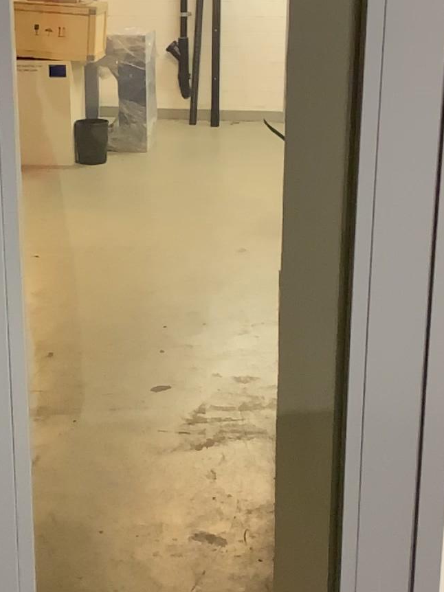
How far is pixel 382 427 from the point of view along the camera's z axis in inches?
54.6

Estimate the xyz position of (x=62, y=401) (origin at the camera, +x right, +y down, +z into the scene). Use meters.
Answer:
(-0.66, 0.44, 4.53)

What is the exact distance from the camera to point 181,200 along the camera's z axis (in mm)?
3490

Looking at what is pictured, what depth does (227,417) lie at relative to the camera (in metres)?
4.26

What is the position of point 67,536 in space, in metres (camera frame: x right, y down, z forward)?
(-0.51, 0.79, 3.63)

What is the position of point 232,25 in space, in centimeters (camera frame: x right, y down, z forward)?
(3, -84, 338)

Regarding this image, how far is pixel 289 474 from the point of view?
2143 millimetres

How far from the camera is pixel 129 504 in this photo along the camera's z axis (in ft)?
12.5

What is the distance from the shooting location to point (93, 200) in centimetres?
344

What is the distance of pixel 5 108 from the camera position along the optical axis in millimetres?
1218

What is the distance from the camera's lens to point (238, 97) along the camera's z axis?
3.47 metres

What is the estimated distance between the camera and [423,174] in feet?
4.27
